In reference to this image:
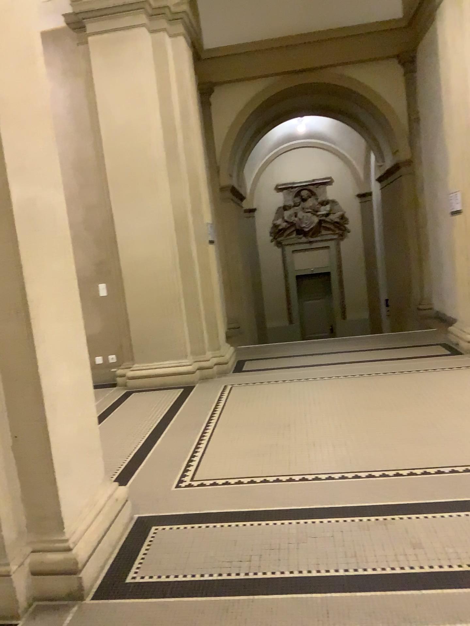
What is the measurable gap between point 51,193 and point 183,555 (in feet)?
6.05

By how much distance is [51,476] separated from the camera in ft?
7.62

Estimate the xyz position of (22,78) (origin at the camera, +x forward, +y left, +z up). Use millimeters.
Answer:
(2240, 913, 983)

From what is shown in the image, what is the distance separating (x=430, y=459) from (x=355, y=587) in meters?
1.32

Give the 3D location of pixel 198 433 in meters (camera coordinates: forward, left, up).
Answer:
(4.23, 0.29, -1.03)

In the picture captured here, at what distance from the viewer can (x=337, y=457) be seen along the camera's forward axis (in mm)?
3449

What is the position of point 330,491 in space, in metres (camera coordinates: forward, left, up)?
(3.00, -0.56, -1.07)

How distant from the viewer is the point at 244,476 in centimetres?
332

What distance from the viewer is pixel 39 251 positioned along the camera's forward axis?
7.81ft

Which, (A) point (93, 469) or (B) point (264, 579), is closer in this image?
(B) point (264, 579)

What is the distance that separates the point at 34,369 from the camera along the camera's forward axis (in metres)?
2.27

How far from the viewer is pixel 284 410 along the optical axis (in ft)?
15.0

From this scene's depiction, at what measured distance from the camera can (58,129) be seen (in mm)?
2629

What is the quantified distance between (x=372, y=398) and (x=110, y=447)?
2.28m

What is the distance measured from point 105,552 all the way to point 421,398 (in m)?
2.96

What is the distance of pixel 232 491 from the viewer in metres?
3.14

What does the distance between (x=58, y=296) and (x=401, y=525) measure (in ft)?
6.66

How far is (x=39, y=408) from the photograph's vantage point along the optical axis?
7.48 feet

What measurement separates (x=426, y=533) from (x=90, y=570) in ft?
5.14
